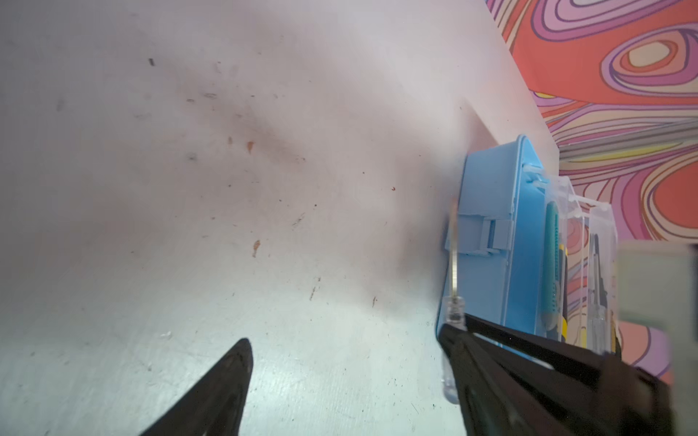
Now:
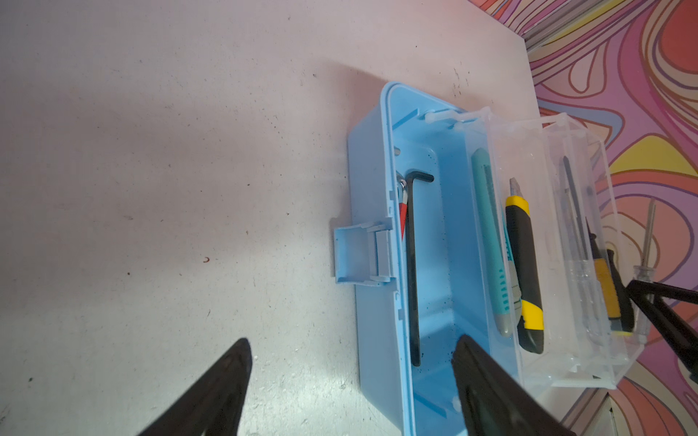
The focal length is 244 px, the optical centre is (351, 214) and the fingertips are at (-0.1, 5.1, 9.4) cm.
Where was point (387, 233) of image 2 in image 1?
[509, 221]
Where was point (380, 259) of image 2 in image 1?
[496, 238]
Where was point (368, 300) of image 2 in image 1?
[471, 265]
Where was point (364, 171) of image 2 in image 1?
[484, 182]
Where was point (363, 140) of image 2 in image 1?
[486, 163]
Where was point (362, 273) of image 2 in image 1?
[471, 245]
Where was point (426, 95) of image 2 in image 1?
[535, 152]
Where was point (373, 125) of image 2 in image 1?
[505, 156]
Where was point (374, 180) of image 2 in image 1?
[495, 189]
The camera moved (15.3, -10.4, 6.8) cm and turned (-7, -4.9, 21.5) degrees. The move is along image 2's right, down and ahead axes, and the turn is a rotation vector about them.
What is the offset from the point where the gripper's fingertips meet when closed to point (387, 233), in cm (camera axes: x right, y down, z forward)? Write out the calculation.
Same point in image 1: (509, 221)
Lens distortion: small
With the camera's turn undone = (509, 221) rotated by (7, 4.9, -21.5) degrees = (528, 124)
Parallax in x = 528 - 387 = 141 px
Pixels from centre = 528 - 351 = 177 px
Depth = (focal length * move right - pixels from centre * move ahead) / parallax = (244 * 15.3 - 177 * 6.8) / 141 = (3733.2 - 1203.6) / 141 = 2529.6 / 141 = 17.9 cm
Right of the camera = (x - centre x) * depth / focal length = (387 - 351) * 17.9 / 244 = 2.6 cm
Down from the camera = (y - centre y) * depth / focal length = (233 - 214) * 17.9 / 244 = 1.4 cm
From the fingertips = (right, down, depth) - fingertips = (2.6, 1.4, 17.9) - (-0.1, 5.1, 9.4) = (2.7, -3.7, 8.5) cm
Between the fingers? no
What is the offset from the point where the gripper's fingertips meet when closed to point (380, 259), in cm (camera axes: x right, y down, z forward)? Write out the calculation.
Same point in image 1: (496, 238)
Lens distortion: small
With the camera's turn undone = (496, 238) rotated by (7, 4.9, -21.5) degrees = (520, 147)
Parallax in x = 520 - 380 = 140 px
Pixels from centre = 520 - 351 = 169 px
Depth = (focal length * move right - pixels from centre * move ahead) / parallax = (244 * 15.3 - 169 * 6.8) / 140 = (3733.2 - 1149.2) / 140 = 2584 / 140 = 18.5 cm
Right of the camera ~ 2.2 cm
Down from the camera ~ 3.2 cm
From the fingertips = (right, down, depth) - fingertips = (2.2, 3.2, 18.5) - (-0.1, 5.1, 9.4) = (2.3, -1.9, 9.1) cm
Between the fingers? no
